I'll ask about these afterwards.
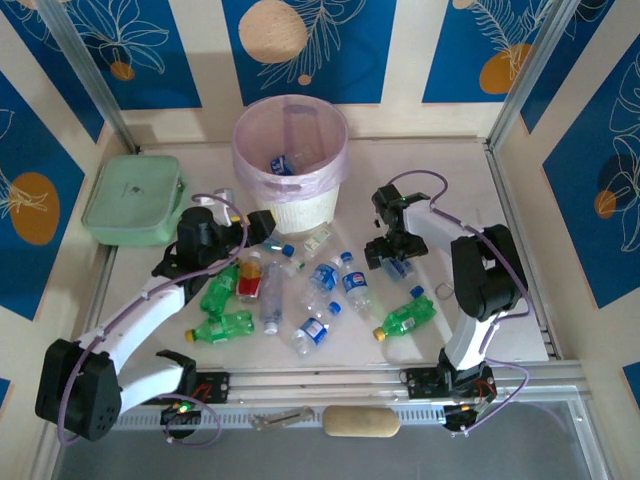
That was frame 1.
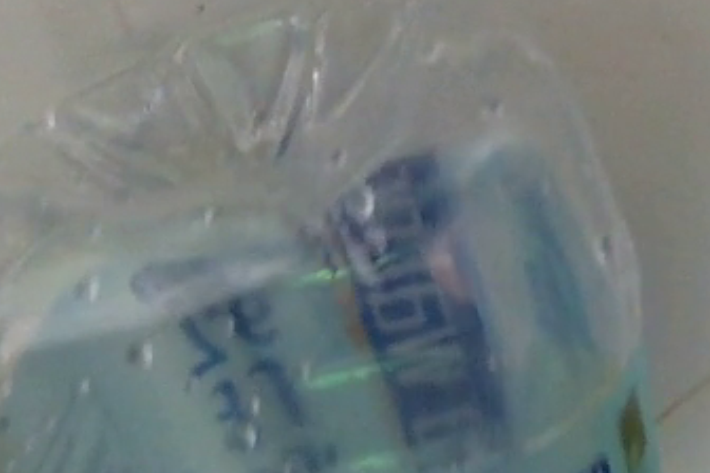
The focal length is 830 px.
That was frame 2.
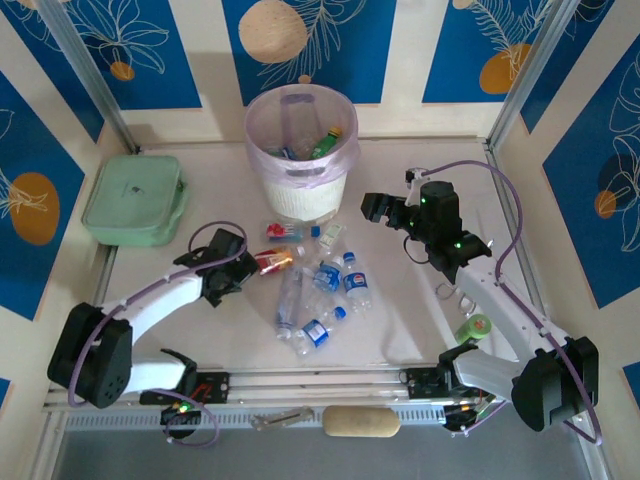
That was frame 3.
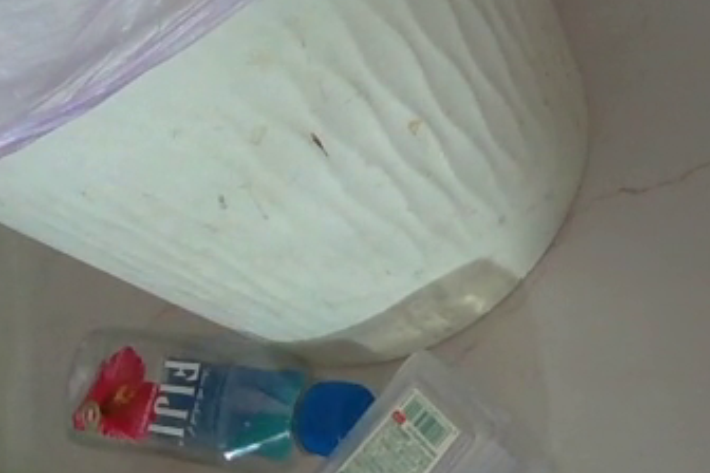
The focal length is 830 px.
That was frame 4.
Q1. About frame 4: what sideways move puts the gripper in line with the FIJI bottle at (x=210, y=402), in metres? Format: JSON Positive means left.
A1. {"left_m": 0.076}

